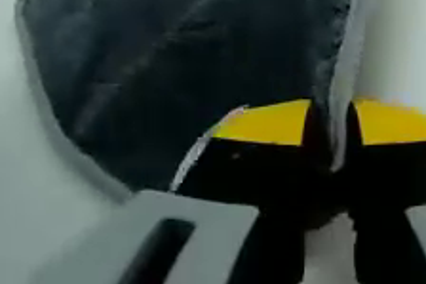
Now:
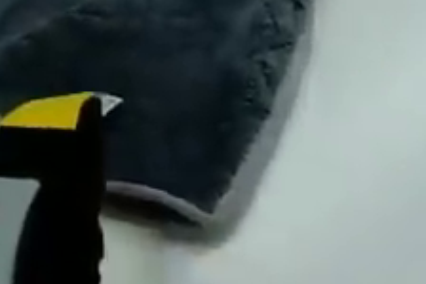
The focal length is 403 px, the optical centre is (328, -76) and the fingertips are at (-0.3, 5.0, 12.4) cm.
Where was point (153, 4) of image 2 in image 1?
out of view
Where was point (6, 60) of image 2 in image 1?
[109, 113]
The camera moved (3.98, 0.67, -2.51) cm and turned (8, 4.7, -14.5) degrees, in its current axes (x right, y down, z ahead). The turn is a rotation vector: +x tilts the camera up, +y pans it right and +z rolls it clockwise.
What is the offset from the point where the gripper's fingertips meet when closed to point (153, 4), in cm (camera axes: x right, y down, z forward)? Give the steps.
Match in image 1: out of view, so can't triangulate
Estimated depth ≈ 24.3 cm
Right of the camera ≈ -11.5 cm
Down from the camera ≈ 5.3 cm
Offset = (right, down, depth) − fingertips = (-11.5, 5.3, 24.3) − (-0.3, 5.0, 12.4) = (-11.2, 0.3, 11.9) cm
Between the fingers? no
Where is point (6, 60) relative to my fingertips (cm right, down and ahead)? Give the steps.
Match in image 1: (109, 113)
Lens distortion: too large to triangulate
Estimated depth ≈ 16.7 cm
Right of the camera ≈ -18.6 cm
Down from the camera ≈ 7.8 cm
Offset = (right, down, depth) − fingertips = (-18.6, 7.8, 16.7) − (-0.3, 5.0, 12.4) = (-18.3, 2.8, 4.3) cm
Between the fingers? no
